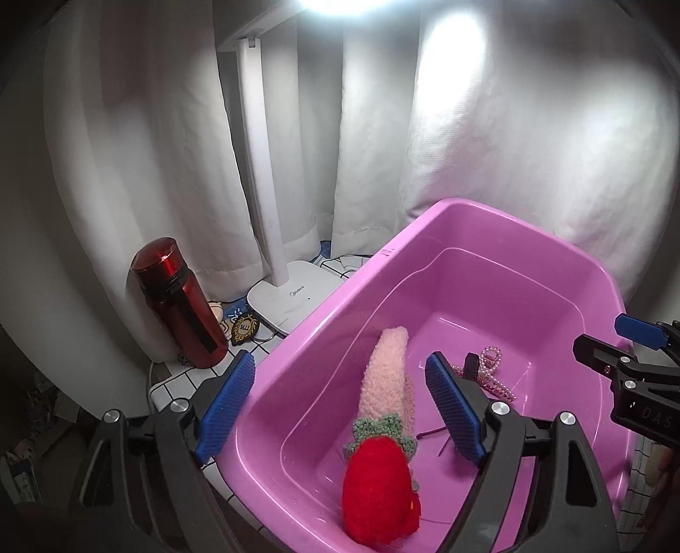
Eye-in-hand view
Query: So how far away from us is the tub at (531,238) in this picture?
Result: 25.1 centimetres, roughly.
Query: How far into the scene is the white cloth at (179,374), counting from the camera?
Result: I'd estimate 31.7 centimetres.
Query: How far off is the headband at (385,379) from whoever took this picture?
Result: 17.3 centimetres, roughly.
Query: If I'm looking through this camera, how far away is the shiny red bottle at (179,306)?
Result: The camera is 25.9 centimetres from the shiny red bottle at (179,306).
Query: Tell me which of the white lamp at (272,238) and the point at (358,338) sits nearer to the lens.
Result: It looks like the point at (358,338) is nearer.
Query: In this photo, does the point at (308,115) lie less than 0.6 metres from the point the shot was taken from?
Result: yes
